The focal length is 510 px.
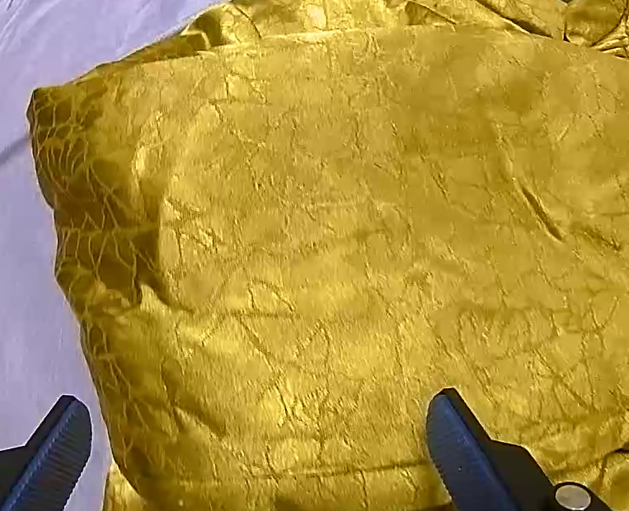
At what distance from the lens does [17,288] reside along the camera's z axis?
243 mm

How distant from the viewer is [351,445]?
0.444 feet

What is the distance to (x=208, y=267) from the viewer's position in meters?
0.14

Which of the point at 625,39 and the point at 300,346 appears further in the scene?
the point at 625,39

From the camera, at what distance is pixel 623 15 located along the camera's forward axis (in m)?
0.23

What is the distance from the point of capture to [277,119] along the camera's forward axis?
0.490ft

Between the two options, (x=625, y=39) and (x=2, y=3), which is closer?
(x=625, y=39)

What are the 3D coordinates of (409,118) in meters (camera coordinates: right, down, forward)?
(0.030, -0.042, 0.152)

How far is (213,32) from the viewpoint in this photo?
9.54 inches

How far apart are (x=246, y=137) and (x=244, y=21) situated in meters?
0.13

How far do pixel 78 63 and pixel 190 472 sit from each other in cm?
27.3

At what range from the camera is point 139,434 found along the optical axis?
0.14 metres

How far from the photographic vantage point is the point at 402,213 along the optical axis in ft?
0.48

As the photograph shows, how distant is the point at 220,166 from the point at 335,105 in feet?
0.13

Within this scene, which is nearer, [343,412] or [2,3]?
[343,412]

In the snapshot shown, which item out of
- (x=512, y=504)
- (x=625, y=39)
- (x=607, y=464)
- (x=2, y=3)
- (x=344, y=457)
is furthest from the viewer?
(x=2, y=3)

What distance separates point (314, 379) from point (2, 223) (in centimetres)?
22.6

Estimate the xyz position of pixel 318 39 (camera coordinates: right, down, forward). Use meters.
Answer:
(0.003, -0.071, 0.158)

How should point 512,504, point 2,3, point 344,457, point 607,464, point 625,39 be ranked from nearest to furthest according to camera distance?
point 512,504 < point 344,457 < point 607,464 < point 625,39 < point 2,3

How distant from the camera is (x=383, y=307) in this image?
0.14 m

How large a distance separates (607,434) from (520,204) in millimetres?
82

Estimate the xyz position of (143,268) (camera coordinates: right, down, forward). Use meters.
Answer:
(-0.051, 0.004, 0.145)

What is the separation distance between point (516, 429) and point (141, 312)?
117 mm
